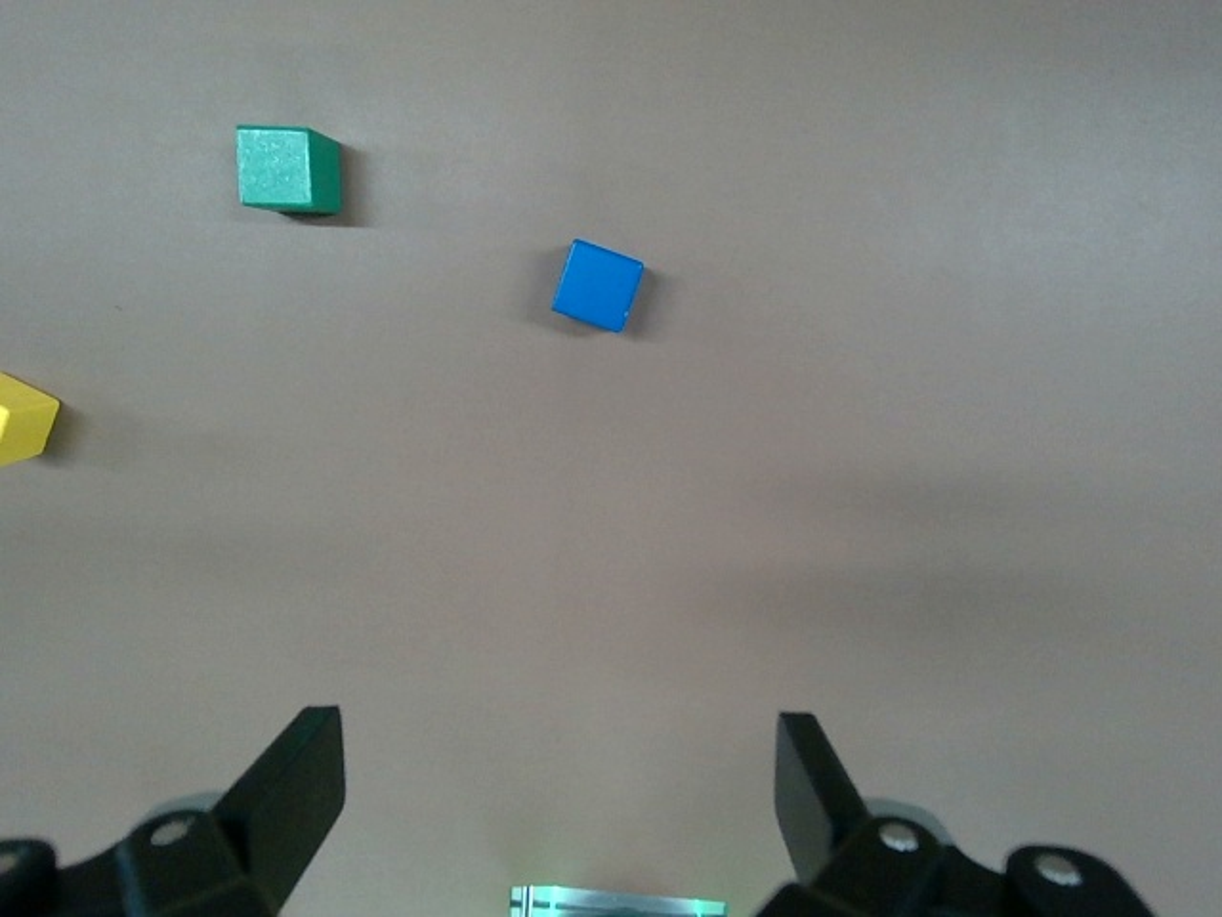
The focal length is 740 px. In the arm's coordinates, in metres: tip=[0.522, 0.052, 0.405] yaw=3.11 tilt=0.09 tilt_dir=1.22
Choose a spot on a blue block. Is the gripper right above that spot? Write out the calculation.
Blue block: pixel (600, 277)
Going straight down, the gripper lands at: (612, 429)
Error right in the image: about -0.005 m
Error up in the image: about 0.111 m
Image right, in the arm's axes = (cos(yaw), sin(yaw)) = (cos(3.11), sin(3.11)) = (-1.000, 0.032)
Image up, in the arm's axes = (-sin(yaw), cos(yaw)) = (-0.032, -1.000)
Move = error right * image right + error up * image up = -0.005 * (-1.000, 0.032) + 0.111 * (-0.032, -1.000) = (0.001, -0.111) m
Target = tip + move = (0.522, 0.052) + (0.001, -0.111) = (0.523, -0.059) m
Distance to move = sqrt(0.001^2 + (-0.111)^2) = 0.111 m
Lined up (within 0.02 m)? 0.111 >= 0.02, so no
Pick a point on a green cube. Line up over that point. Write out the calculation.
Green cube: pixel (287, 163)
Going straight down, the gripper lands at: (612, 429)
Error right in the image: about -0.207 m
Error up in the image: about 0.187 m
Image right, in the arm's axes = (cos(yaw), sin(yaw)) = (cos(3.11), sin(3.11)) = (-1.000, 0.032)
Image up, in the arm's axes = (-sin(yaw), cos(yaw)) = (-0.032, -1.000)
Move = error right * image right + error up * image up = -0.207 * (-1.000, 0.032) + 0.187 * (-0.032, -1.000) = (0.201, -0.194) m
Target = tip + move = (0.522, 0.052) + (0.201, -0.194) = (0.723, -0.142) m
Distance to move = sqrt(0.201^2 + (-0.194)^2) = 0.279 m
Lined up before moving (within 0.02 m)? 0.279 >= 0.02, so no
